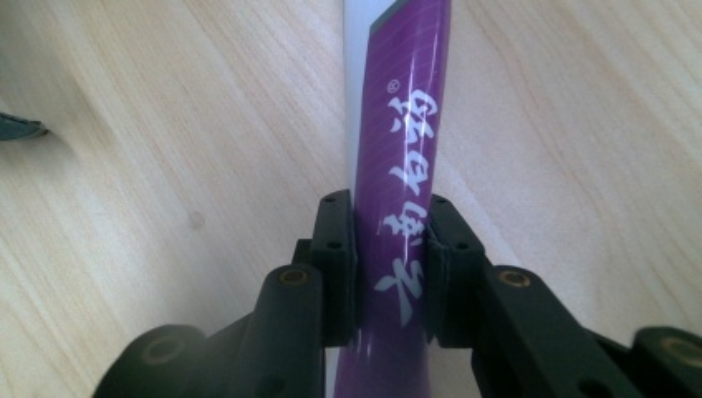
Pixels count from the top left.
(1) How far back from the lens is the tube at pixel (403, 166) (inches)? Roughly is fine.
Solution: 3 inches
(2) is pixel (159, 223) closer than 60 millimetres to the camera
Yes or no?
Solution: no
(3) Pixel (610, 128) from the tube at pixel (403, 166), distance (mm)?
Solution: 78 millimetres
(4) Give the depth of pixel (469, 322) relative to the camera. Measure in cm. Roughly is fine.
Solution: 8 centimetres
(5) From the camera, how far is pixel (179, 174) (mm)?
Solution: 127 millimetres
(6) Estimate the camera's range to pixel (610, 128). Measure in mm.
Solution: 113 millimetres
